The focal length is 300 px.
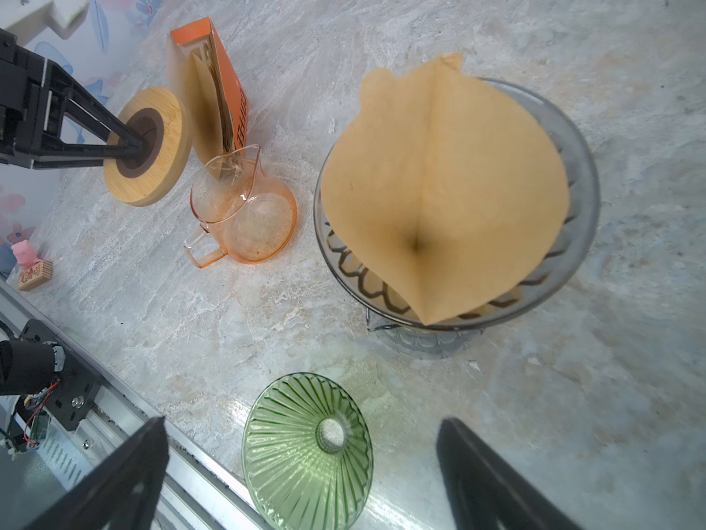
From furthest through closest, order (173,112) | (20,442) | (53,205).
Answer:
(53,205) → (20,442) → (173,112)

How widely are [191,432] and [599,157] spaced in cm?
46.8

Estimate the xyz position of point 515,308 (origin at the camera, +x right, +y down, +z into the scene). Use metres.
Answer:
(0.058, 0.015, 0.120)

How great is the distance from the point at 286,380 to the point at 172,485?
0.207m

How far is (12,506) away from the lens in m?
0.308

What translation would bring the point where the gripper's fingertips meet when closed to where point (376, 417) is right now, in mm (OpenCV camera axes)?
(35, 77, 180)

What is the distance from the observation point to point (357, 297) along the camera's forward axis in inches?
5.12

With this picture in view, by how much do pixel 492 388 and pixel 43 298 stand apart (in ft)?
2.072

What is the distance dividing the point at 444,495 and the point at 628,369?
0.161m

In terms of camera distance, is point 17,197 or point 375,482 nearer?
point 375,482

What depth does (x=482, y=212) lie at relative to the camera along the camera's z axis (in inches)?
6.22

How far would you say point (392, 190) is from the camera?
0.173 meters

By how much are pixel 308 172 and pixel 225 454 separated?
1.015 feet

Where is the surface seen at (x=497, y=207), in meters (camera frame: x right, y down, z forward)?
(0.064, -0.025, 0.149)

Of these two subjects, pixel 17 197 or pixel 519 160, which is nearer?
pixel 519 160

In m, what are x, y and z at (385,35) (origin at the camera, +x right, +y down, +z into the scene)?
(0.039, -0.285, 0.405)

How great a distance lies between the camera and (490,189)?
0.492 ft

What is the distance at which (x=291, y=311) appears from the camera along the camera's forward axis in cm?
31.7

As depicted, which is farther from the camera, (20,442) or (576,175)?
(20,442)

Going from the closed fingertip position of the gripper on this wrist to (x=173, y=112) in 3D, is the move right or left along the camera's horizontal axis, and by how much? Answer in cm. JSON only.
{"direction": "left", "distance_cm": 13.0}

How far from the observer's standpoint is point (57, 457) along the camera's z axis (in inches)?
12.42

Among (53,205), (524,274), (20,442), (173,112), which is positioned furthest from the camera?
(53,205)

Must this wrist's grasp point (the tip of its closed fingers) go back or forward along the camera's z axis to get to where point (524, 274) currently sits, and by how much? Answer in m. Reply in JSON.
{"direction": "forward", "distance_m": 0.027}

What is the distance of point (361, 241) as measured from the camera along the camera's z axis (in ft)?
0.456

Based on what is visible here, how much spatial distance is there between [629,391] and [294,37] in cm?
53.7

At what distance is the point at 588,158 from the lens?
0.129m

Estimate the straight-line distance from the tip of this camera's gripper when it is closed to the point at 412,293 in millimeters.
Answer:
65
